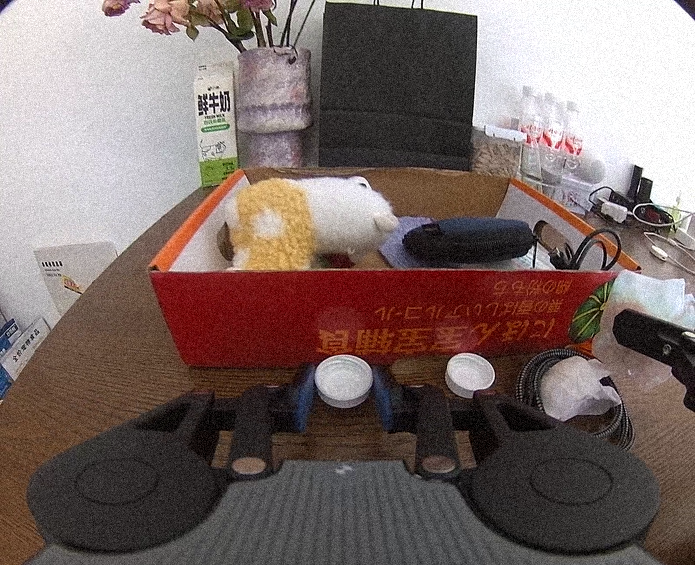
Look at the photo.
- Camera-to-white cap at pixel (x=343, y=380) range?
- Approximately 147 mm.
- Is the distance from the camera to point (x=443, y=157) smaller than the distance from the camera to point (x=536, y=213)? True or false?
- False.
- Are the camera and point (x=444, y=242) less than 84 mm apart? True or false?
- False.
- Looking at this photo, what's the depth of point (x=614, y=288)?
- Depth: 129 mm.
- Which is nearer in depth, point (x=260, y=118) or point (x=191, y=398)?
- Looks like point (x=191, y=398).
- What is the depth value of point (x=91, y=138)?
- About 547 mm.
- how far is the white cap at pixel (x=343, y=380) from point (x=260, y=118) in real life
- Looks like 464 mm.
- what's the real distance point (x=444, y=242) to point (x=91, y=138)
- Estimated: 837 mm.
